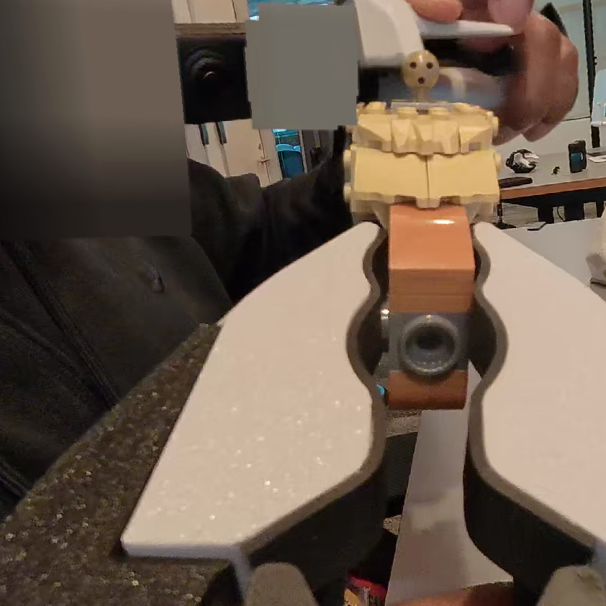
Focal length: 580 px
Q1. Is the spot at <381, 17> less than 80 millimetres from the camera?
(A) No (B) Yes
A1. (A)

Q2. distance camera the spot at <230, 216>
(A) 111 millimetres (B) 411 millimetres (C) 172 millimetres (D) 266 millimetres
A2. (B)

Q3. Less than 50 millimetres from the camera: is that where the spot at <527, 335> is?
(A) Yes (B) No
A3. (B)

Q4. what is distance of the spot at <316, 523> to the camera
(A) 70 millimetres (B) 33 millimetres
A4. (A)

Q5. Where along the depth axis is the spot at <458, 181>, counting from the camera?
(A) 70 millimetres (B) 121 millimetres
A5. (B)

